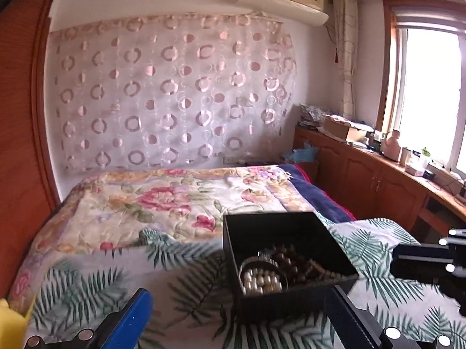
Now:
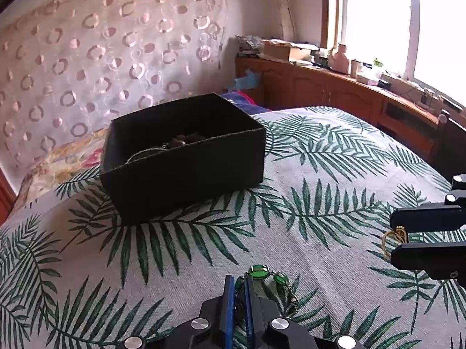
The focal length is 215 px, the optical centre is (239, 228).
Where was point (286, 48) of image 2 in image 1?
[345, 128]
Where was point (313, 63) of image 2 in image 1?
[368, 145]
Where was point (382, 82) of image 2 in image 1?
[427, 172]
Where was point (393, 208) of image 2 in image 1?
[421, 330]
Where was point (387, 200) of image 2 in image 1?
[419, 323]
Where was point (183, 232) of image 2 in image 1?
[285, 340]
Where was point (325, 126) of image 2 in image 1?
[384, 245]
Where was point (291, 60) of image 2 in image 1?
[348, 140]
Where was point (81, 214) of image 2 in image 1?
[185, 296]
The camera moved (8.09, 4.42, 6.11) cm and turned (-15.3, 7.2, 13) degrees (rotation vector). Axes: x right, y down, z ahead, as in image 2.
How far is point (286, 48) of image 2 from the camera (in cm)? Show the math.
Same point in image 1: (345, 128)
Lens distortion: too large to triangulate
Depth by eye ≈ 116.3 cm
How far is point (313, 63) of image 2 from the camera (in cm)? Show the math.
Same point in image 1: (368, 145)
Lens distortion: too large to triangulate
Depth by eye ≈ 123.8 cm
